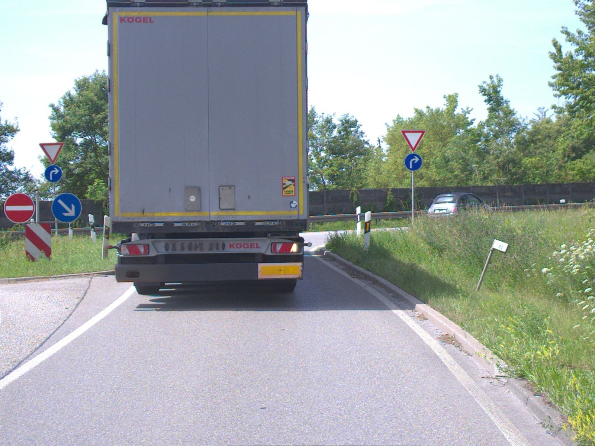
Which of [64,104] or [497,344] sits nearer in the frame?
[497,344]

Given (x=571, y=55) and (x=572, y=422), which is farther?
(x=571, y=55)

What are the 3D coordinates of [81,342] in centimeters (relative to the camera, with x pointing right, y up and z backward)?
(-223, -123, -1320)

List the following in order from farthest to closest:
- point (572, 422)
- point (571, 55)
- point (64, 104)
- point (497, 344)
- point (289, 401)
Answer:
point (64, 104)
point (571, 55)
point (497, 344)
point (289, 401)
point (572, 422)

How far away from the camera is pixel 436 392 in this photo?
1005 centimetres

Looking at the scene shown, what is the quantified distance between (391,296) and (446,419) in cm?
966

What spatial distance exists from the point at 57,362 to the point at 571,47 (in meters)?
34.0

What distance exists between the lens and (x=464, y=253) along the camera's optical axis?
81.5ft

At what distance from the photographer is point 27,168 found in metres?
68.3

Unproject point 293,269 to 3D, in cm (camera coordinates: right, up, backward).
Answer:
(-6, -59, -1624)

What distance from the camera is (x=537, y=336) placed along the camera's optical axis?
1235cm

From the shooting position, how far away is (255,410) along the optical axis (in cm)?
922

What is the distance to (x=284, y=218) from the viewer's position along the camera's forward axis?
16.1m

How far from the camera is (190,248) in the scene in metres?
16.3

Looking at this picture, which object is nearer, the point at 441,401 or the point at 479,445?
the point at 479,445

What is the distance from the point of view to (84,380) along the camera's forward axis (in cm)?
1059

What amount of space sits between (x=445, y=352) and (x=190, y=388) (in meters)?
3.29

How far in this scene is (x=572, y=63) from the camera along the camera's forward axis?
4241 centimetres

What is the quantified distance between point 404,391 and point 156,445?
2.74 metres

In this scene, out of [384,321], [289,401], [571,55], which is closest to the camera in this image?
[289,401]

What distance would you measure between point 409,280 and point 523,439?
11455mm

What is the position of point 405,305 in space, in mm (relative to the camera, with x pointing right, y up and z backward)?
(1450, -1104, -17162)

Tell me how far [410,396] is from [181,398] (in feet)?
5.93
